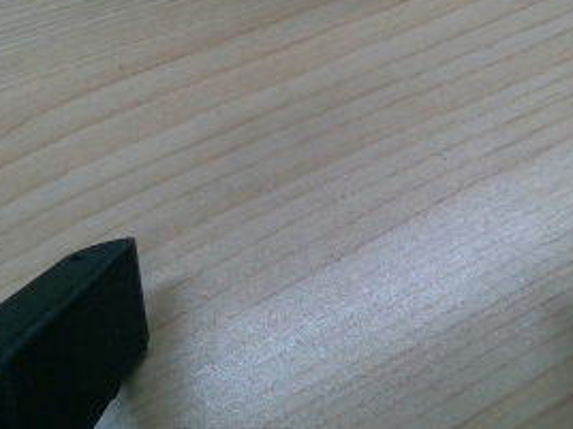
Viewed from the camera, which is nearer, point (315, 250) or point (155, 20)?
point (315, 250)

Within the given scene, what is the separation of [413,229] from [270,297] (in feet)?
0.16

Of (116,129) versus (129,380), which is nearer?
(129,380)

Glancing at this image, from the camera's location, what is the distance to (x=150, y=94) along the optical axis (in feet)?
0.59

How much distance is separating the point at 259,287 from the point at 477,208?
7.5 centimetres

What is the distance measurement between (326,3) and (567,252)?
13.7cm

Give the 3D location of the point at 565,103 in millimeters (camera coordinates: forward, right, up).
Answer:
(165, 103, 41)

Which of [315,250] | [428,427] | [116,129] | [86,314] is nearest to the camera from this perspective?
[86,314]

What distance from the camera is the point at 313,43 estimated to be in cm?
18.6

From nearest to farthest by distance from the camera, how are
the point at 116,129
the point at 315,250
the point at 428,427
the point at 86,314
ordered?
1. the point at 86,314
2. the point at 428,427
3. the point at 315,250
4. the point at 116,129

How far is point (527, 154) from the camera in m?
0.16

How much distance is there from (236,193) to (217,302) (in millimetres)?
37

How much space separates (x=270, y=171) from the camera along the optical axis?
0.524 ft

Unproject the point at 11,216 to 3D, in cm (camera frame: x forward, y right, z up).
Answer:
(16.1, -9.1, -0.1)

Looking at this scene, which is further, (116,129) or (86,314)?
(116,129)

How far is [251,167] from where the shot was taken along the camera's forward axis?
0.16 metres

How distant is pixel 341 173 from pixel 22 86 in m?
0.13

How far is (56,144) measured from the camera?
0.569ft

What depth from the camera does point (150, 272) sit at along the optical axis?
14.7cm

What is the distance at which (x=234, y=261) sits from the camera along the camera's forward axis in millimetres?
146

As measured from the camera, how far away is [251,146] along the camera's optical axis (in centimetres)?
16.5

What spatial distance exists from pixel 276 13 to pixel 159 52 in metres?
0.05

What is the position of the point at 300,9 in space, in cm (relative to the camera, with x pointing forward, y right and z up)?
(19.7, 0.6, 8.6)
